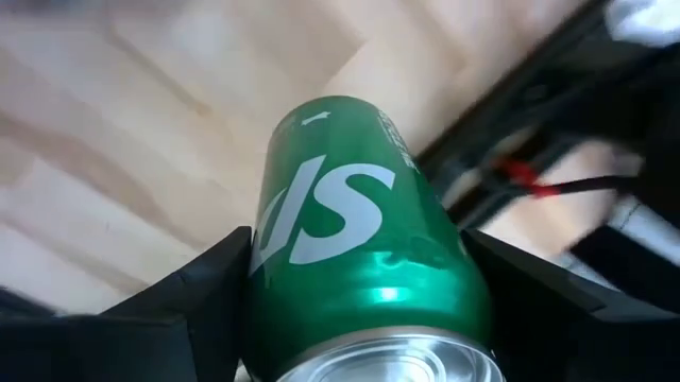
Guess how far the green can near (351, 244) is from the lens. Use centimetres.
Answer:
7.2
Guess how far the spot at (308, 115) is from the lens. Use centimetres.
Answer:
12.5
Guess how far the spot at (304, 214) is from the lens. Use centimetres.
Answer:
8.3
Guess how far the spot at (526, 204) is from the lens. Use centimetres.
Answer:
28.5
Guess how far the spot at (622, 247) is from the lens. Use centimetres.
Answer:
32.4
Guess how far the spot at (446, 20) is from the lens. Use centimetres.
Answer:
20.9
